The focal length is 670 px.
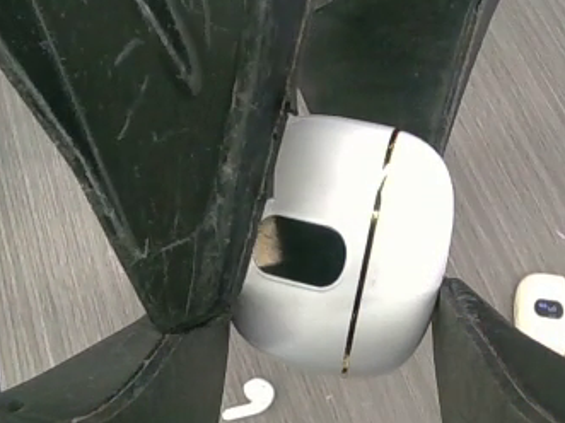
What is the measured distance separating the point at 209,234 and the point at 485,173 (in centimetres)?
40.1

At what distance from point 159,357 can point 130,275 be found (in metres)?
0.015

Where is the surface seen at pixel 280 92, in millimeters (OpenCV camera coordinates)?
(0, -16, 91)

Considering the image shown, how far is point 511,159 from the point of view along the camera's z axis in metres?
0.472

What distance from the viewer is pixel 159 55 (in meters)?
0.093

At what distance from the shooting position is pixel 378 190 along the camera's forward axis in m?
0.128

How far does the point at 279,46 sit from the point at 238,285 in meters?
0.039

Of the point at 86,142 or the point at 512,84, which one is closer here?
the point at 86,142

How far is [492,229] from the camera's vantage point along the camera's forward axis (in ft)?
1.469

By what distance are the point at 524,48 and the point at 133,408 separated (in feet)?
1.666

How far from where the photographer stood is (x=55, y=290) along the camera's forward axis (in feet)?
1.352

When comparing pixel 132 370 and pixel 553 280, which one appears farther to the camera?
pixel 553 280

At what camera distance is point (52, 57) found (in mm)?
99

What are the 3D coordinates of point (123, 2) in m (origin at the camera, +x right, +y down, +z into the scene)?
(-0.021, -0.029, 0.093)

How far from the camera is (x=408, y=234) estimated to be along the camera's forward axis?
12.7 centimetres

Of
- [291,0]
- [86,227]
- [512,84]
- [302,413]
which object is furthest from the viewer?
[512,84]

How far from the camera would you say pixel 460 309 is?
11.5 centimetres

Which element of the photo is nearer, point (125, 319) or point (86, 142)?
point (86, 142)

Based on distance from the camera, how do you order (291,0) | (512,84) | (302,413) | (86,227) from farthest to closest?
1. (512,84)
2. (86,227)
3. (302,413)
4. (291,0)

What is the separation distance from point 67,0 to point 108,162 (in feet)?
0.077

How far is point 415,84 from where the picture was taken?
0.167 meters

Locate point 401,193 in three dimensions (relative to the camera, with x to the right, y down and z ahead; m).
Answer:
(0.023, -0.003, 0.128)
